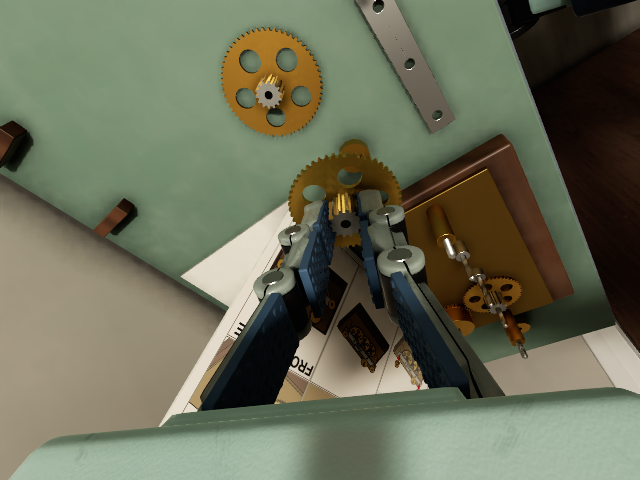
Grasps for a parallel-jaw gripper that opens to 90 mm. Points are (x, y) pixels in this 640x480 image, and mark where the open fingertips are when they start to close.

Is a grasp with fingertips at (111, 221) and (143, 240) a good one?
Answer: No

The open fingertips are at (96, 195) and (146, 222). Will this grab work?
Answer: Yes

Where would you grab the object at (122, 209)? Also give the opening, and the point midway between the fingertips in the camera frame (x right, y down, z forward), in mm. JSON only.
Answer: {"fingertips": [[99, 204], [132, 225]], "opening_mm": 35, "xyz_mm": [-210, -25, 331]}

